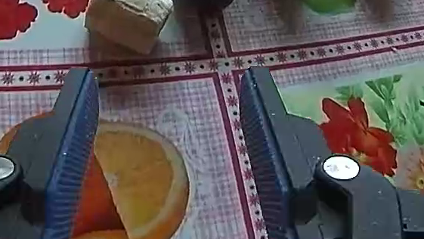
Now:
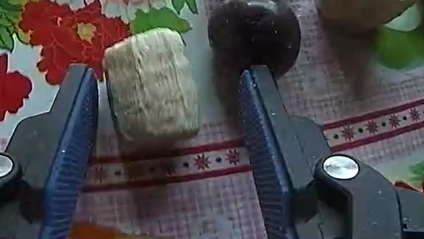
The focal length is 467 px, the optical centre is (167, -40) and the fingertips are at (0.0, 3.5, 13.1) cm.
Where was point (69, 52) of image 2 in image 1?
out of view
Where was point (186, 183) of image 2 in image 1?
[152, 84]
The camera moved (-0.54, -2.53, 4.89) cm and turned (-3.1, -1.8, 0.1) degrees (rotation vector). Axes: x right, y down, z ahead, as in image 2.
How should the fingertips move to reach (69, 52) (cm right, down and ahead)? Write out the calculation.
Match in image 1: out of view, so can't triangulate
Estimated depth ~ 13.4 cm
Right of the camera = (x - centre x) * depth / focal length = (69 - 167) * 13.4 / 467 = -2.8 cm
Down from the camera = (y - centre y) * depth / focal length = (52 - (-40)) * 13.4 / 467 = 2.6 cm
From the fingertips = (right, down, depth) - fingertips = (-2.8, 2.6, 13.4) - (0.0, 3.5, 13.1) = (-2.8, -0.9, 0.3) cm
Between the fingers? maybe
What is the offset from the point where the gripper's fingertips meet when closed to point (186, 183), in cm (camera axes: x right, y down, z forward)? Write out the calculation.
Match in image 1: (152, 84)
Lens distortion: too large to triangulate
Estimated depth ~ 11.7 cm
Right of the camera ~ 0.5 cm
Down from the camera ~ 6.1 cm
From the fingertips = (right, down, depth) - fingertips = (0.5, 6.1, 11.7) - (0.0, 3.5, 13.1) = (0.5, 2.6, -1.4) cm
Between the fingers? no
